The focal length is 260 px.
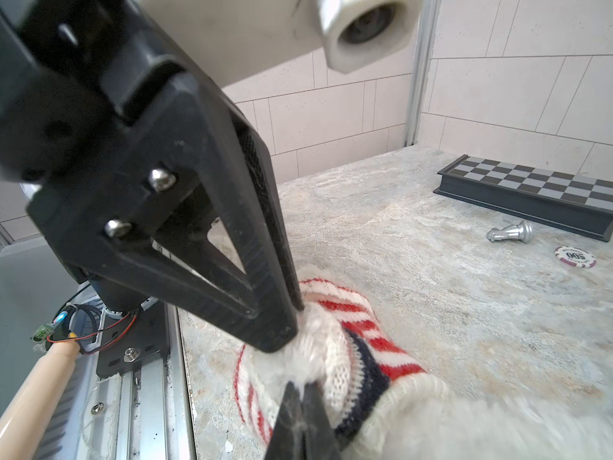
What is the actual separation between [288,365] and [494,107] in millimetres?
760

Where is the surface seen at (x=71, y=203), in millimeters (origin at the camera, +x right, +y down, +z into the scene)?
(-69, -7, 73)

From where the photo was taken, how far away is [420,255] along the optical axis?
385 millimetres

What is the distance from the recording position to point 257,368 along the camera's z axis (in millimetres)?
89

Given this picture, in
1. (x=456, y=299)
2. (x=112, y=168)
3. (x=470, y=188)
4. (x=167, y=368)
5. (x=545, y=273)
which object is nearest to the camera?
(x=112, y=168)

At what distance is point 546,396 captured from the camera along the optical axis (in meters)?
0.225

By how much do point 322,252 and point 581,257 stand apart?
347mm

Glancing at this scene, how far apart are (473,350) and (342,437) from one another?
0.239m

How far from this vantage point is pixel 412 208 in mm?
494

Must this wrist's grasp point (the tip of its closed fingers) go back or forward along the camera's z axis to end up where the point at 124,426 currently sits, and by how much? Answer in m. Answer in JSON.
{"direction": "forward", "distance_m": 0.126}

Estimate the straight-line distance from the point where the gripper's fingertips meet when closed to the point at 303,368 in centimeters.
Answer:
1.3

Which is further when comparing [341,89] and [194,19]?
[341,89]

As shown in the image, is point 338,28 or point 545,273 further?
point 545,273

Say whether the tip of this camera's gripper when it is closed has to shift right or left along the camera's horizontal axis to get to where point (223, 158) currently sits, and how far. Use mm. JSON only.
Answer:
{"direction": "left", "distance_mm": 19}

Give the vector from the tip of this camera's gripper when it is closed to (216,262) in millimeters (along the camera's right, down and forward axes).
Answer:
(-36, -43, 24)

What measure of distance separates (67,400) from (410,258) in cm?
43.0

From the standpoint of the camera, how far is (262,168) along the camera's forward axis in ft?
0.357

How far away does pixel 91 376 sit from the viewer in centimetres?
25.3

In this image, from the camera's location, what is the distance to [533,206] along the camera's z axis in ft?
1.425

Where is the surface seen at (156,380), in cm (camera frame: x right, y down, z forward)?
(-15.5, 14.5, 25.1)

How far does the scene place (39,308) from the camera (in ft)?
1.097

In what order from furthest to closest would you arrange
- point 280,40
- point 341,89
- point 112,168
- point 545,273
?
point 341,89 → point 545,273 → point 280,40 → point 112,168

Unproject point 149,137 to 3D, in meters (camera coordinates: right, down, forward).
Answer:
(-0.043, -0.023, 0.070)

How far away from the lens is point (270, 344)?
0.088 metres

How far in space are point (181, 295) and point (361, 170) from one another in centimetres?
62.3

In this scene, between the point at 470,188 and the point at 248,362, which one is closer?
the point at 248,362
